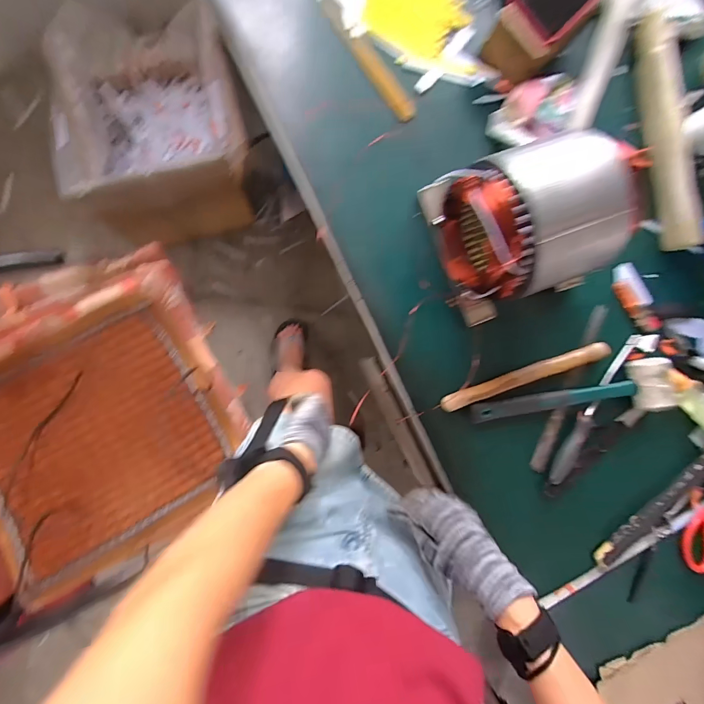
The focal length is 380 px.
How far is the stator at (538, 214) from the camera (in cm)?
42.0
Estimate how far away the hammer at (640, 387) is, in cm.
54.4
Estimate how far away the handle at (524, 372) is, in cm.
53.7
